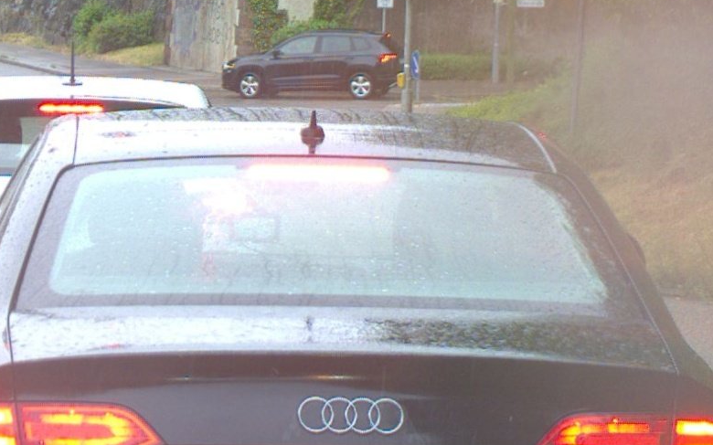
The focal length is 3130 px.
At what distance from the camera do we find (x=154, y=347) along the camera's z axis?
5.60m

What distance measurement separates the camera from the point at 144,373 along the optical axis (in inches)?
220

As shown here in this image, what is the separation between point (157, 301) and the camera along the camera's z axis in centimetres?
564

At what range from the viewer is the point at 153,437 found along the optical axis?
556 centimetres
